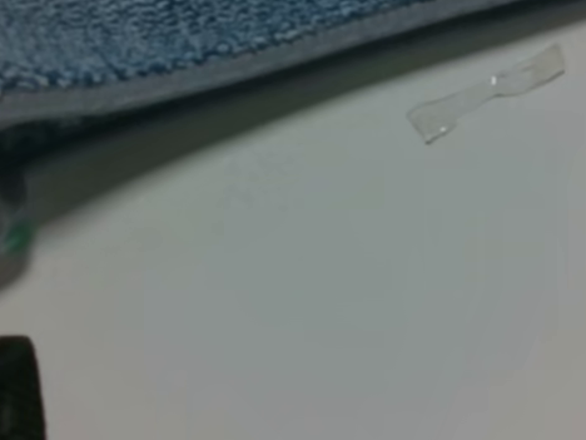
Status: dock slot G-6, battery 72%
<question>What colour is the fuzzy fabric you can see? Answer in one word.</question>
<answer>Blue</answer>
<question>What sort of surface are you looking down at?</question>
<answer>It is a smooth, plain, whitish surface.</answer>
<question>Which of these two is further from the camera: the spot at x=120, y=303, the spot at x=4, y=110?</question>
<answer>the spot at x=120, y=303</answer>
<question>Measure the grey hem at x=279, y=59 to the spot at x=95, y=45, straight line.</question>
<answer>4.3 cm</answer>
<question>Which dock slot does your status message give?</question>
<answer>The status message gives dock slot G-6.</answer>
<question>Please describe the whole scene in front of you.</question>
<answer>A piece of looped blue fabric with a grey edge lies across the top of the view, casting a shadow below it. A small, clear strip that narrows in the middle rests at the upper right, and most of the rest is bare, pale surface. Dark shapes, one with a spot of green, show at the left edge.</answer>
